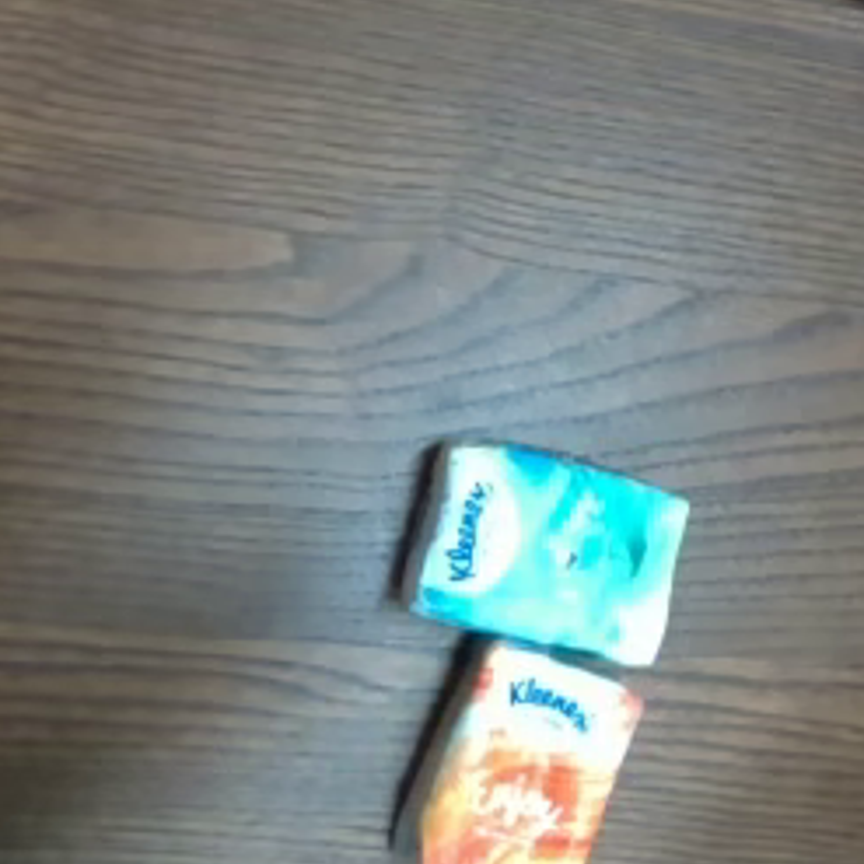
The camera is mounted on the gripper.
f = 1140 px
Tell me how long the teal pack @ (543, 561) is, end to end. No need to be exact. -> Around 76 millimetres long.
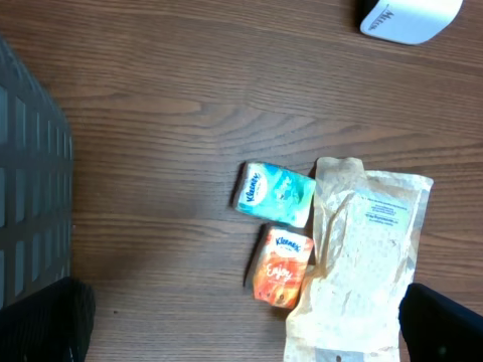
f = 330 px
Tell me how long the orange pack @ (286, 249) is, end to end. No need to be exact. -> Around 75 millimetres long.
